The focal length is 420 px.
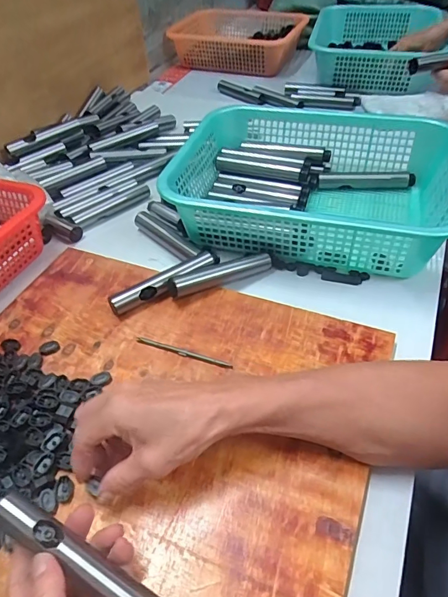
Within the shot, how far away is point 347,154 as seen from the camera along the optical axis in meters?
0.70

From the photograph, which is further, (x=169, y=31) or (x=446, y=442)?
(x=169, y=31)

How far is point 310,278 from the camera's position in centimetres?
57.1

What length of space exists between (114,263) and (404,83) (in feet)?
2.60

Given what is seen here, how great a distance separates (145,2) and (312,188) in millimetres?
707

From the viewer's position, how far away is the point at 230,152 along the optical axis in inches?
27.92

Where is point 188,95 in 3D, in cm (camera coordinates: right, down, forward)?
(-8.7, -50.1, 105.0)

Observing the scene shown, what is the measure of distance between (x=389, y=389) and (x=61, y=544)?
0.28 meters

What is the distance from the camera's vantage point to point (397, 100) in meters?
0.97

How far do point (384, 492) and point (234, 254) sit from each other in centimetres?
35.3

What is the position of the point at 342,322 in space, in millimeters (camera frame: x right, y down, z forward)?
(135, 28, 490)

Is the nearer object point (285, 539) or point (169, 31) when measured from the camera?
point (285, 539)

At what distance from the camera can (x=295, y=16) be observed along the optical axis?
1.16m

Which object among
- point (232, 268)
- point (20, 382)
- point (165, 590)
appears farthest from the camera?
point (232, 268)

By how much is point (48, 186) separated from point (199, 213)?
0.31 m

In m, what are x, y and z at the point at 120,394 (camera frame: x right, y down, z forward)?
(-0.084, 0.077, 0.339)

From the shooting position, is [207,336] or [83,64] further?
[83,64]

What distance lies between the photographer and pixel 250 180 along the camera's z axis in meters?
0.69

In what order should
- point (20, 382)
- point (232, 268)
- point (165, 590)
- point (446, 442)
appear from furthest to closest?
point (232, 268) → point (20, 382) → point (446, 442) → point (165, 590)

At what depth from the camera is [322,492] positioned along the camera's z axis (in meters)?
0.36

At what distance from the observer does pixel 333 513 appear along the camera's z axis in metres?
0.35

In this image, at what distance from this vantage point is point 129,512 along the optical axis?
14.22 inches

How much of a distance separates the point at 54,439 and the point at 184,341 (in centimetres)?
16.7
